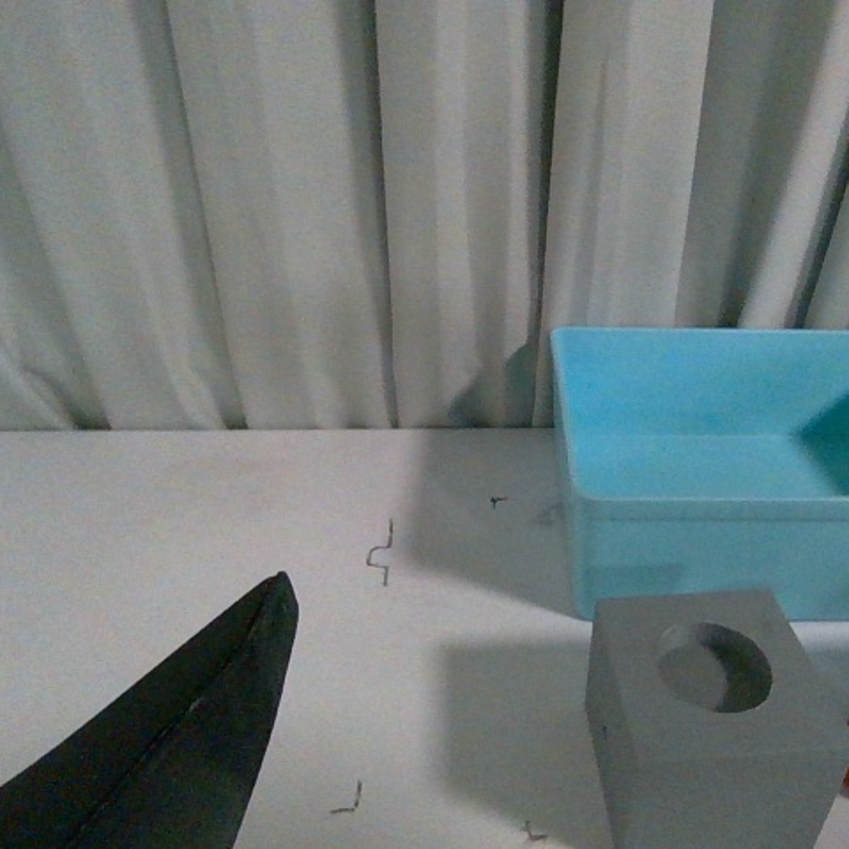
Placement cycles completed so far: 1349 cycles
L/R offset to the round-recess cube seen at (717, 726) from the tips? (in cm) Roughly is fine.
right: 7

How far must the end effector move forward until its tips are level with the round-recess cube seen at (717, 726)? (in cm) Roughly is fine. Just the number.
10

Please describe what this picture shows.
The picture shows a white surface in front of pale, draped curtains, with an open light-blue bin, a grey block with a round recess in its top, and a dark pointed gripper finger at the lower left.

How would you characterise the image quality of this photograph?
Somewhat grainy and dim.

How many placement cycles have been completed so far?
A total of 1349 placement cycles have been completed so far.

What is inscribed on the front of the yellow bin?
The bin is light blue, with no visible inscription.

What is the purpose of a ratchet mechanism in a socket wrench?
It allows the handle to turn the fastener in one direction while swinging back freely in the other, so the tool need not be repositioned.

